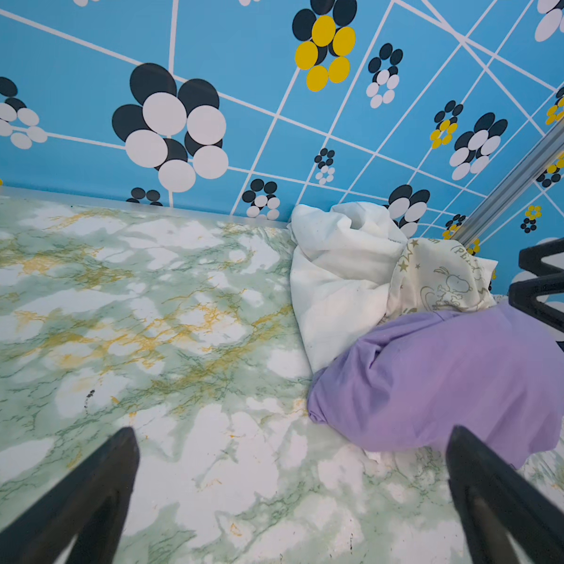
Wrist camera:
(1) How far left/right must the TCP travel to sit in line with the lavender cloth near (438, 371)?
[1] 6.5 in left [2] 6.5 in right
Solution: 2
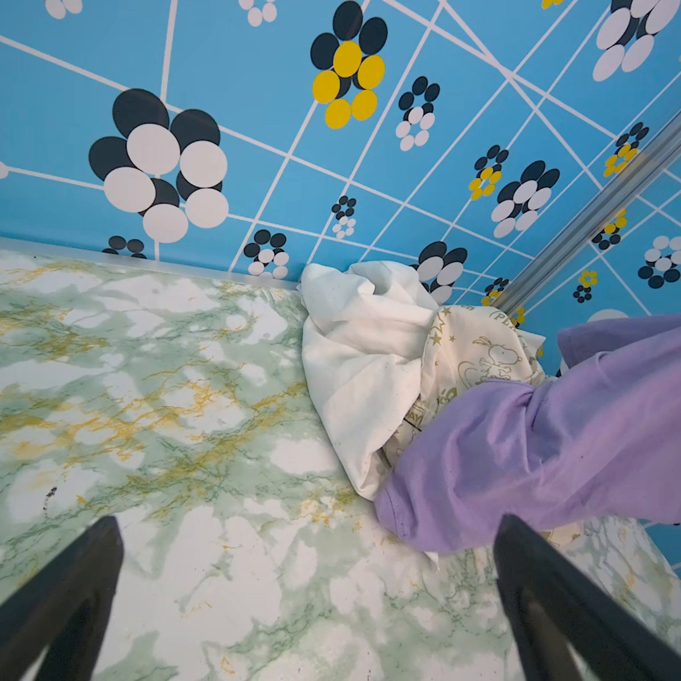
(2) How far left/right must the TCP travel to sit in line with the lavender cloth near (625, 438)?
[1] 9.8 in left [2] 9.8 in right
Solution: 2
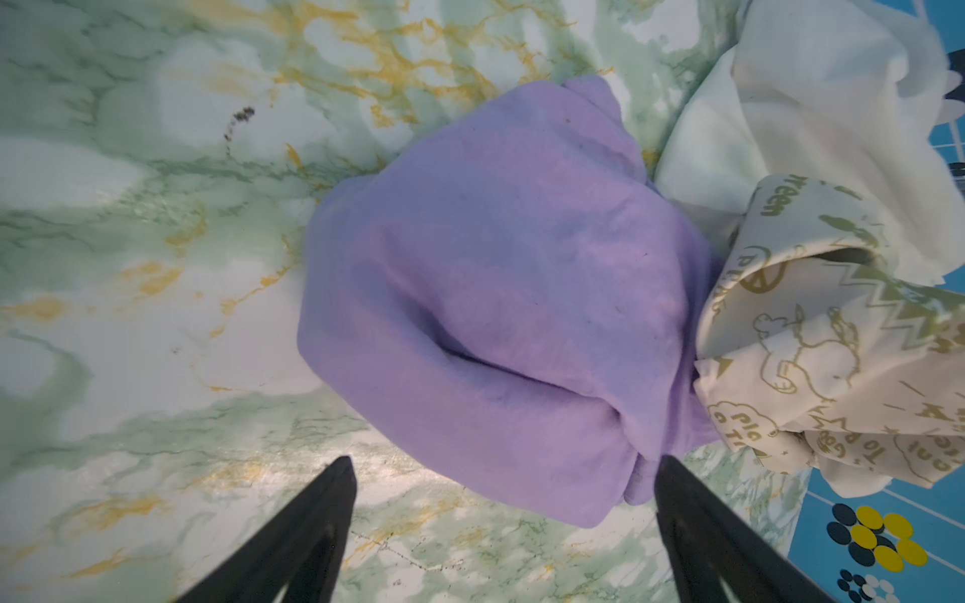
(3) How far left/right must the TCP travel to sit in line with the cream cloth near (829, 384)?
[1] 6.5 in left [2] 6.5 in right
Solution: 2
